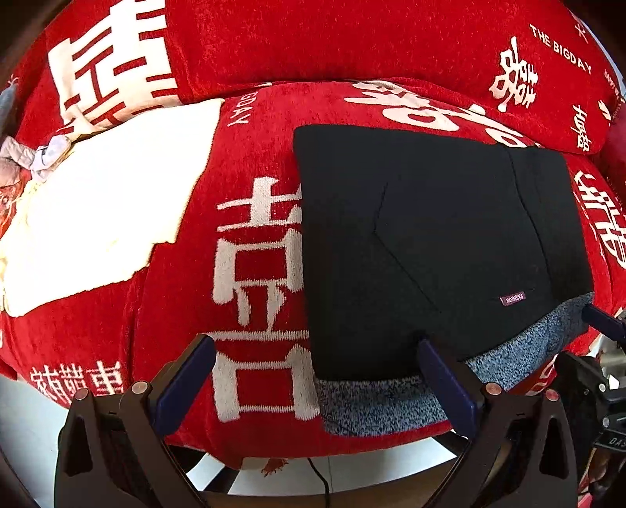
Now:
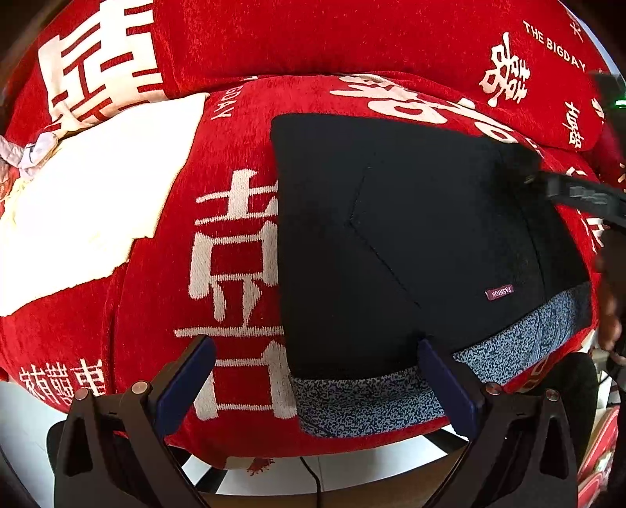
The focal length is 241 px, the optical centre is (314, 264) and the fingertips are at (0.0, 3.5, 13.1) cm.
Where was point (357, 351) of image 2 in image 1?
[380, 353]
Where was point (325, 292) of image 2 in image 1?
[350, 297]
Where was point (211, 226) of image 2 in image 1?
[234, 232]
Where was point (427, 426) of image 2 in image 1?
[440, 426]
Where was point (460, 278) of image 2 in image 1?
[474, 282]
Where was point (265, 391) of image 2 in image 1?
[287, 393]
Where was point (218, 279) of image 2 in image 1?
[243, 285]
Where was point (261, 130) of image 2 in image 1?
[279, 138]
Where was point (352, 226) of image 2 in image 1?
[377, 236]
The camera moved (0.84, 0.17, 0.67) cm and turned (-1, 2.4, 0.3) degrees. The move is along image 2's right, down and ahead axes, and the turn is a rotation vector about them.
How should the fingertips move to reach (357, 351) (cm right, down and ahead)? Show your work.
In image 1: (380, 353)
Lens distortion: too large to triangulate
Depth by eye ≈ 11.6 cm
Right of the camera ≈ 2.2 cm
Down from the camera ≈ 4.5 cm
Offset = (right, down, depth) - fingertips = (2.2, 4.5, 11.6) - (0.0, 3.5, 13.1) = (2.2, 1.0, -1.5) cm
Between the fingers? maybe
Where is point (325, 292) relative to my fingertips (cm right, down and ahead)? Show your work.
In image 1: (350, 297)
Lens distortion: small
Without the rotation = (350, 297) rotated by (1, -2.4, -0.3) degrees = (340, 292)
Shift in x = 340 - 325 = 15 px
Pixels from centre = 340 - 314 = 26 px
Depth = (focal length · move right - pixels from centre · move ahead) / shift = (241 · 0.84 - 26 · 0.67) / 15 = (202.44 - 17.42) / 15 = 185.02 / 15 = 12.3 cm
Right of the camera = (x - centre x) · depth / focal length = (325 - 314) · 12.3 / 241 = 0.6 cm
Down from the camera = (y - centre y) · depth / focal length = (292 - 264) · 12.3 / 241 = 1.4 cm
Offset = (right, down, depth) - fingertips = (0.6, 1.4, 12.3) - (0.0, 3.5, 13.1) = (0.6, -2.1, -0.8) cm
Between the fingers? no
